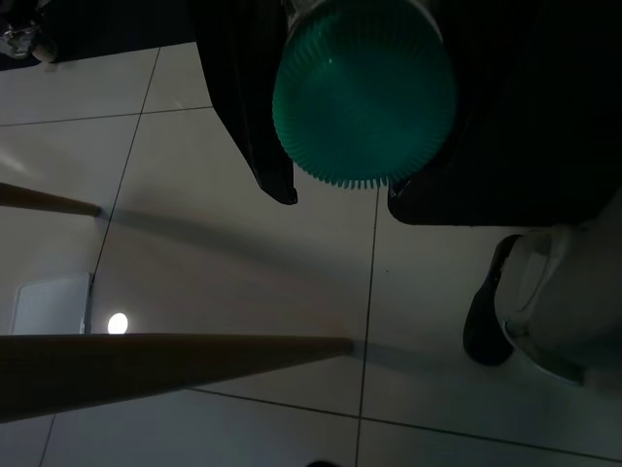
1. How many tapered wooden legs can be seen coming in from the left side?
two
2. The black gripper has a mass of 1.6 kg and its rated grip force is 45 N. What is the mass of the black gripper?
1.6 kg
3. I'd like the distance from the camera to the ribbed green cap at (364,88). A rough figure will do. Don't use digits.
seven centimetres
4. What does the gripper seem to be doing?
holding a capped object
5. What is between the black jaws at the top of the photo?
a ribbed green cap
